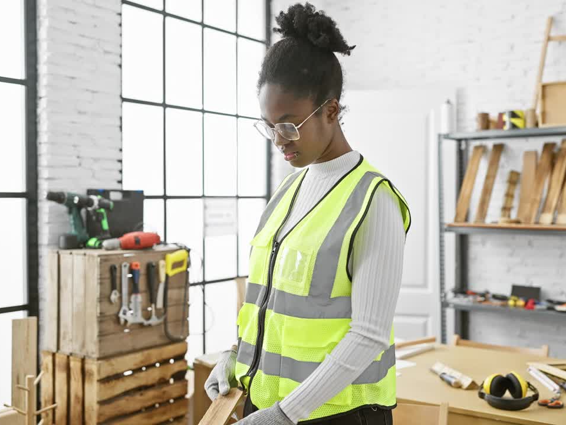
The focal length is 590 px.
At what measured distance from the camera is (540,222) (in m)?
3.93

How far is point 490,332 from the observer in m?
4.42

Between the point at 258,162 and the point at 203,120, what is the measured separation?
2.46ft

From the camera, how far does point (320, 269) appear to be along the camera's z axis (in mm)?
1147

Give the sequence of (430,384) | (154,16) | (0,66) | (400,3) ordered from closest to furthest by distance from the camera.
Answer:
1. (430,384)
2. (0,66)
3. (154,16)
4. (400,3)

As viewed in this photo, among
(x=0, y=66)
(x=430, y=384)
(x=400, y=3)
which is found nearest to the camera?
(x=430, y=384)

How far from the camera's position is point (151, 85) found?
372cm

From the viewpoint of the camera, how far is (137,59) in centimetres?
363

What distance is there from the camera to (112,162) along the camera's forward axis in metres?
3.37

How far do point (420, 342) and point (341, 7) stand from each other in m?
3.17

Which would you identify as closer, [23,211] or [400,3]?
[23,211]

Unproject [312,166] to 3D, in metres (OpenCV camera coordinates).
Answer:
(0.07, -0.11, 1.35)

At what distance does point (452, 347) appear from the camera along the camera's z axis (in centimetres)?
286

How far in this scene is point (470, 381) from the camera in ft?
7.24

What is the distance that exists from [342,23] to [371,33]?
0.29m

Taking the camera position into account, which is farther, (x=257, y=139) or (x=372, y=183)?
(x=257, y=139)

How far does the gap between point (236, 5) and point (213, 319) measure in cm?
236

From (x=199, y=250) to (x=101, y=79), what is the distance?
137cm

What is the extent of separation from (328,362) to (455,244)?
355 cm

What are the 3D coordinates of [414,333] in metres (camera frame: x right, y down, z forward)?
(1.01, 0.93, 4.47)

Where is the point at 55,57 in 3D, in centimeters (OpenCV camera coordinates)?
(-117, -80, 305)

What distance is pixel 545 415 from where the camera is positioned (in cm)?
189

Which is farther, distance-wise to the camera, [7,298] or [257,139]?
[257,139]
